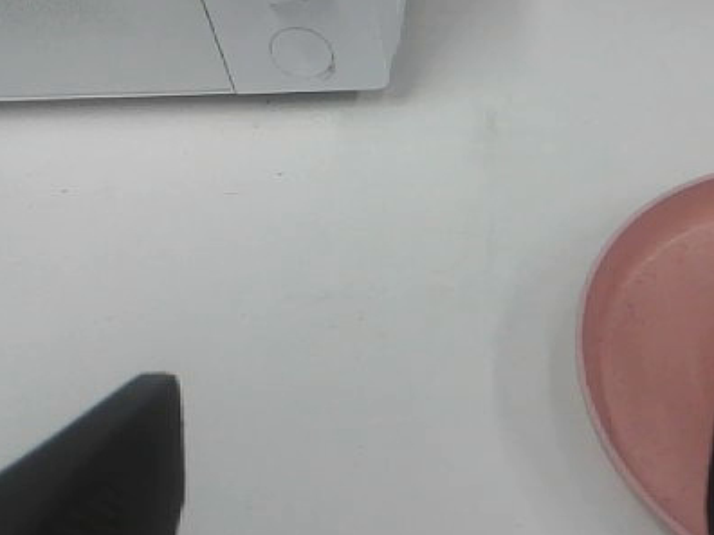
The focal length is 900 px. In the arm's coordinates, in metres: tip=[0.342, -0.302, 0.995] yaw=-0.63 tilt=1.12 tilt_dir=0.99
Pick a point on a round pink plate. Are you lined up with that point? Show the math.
Round pink plate: pixel (671, 298)
Where the gripper would land, going straight down: below the picture
Gap right in the picture ≈ 0.087 m
Gap up in the picture ≈ 0.197 m
Picture right, in the arm's axes = (cos(yaw), sin(yaw)) = (cos(-0.63), sin(-0.63)) = (0.808, -0.589)
Picture up, in the arm's axes = (-sin(yaw), cos(yaw)) = (0.589, 0.808)
Move = gap right × picture right + gap up × picture up = 0.087 × (0.808, -0.589) + 0.197 × (0.589, 0.808) = (0.186, 0.108) m
Goal = tip + move = (0.342, -0.302) + (0.186, 0.108) = (0.528, -0.194) m
Length of the move = √(0.186² + 0.108²) = 0.215 m
Lined up (within 0.02 m)? 0.215 ≥ 0.02, so no
